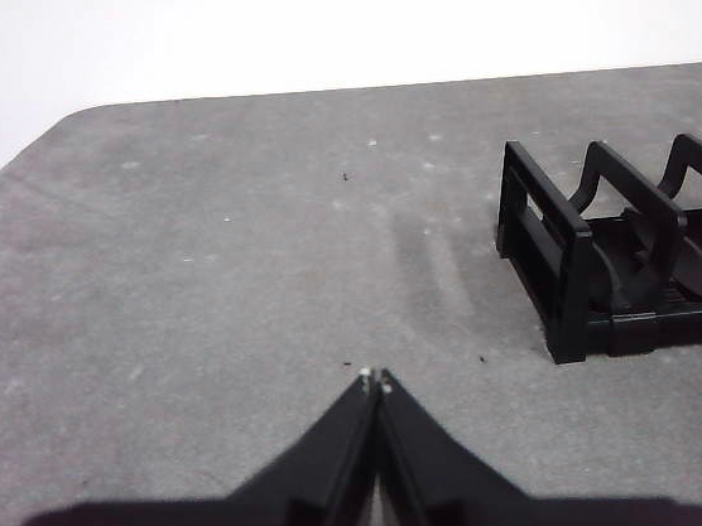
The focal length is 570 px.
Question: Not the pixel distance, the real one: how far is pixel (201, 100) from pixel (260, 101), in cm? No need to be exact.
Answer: 8 cm

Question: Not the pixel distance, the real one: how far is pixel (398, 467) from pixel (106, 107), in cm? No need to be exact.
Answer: 77 cm

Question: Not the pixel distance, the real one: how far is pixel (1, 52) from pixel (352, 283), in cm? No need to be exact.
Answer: 62 cm

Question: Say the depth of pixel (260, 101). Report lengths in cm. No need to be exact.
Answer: 73 cm

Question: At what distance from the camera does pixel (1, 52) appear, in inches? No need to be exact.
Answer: 29 in

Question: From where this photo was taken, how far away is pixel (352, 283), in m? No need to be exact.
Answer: 0.37 m

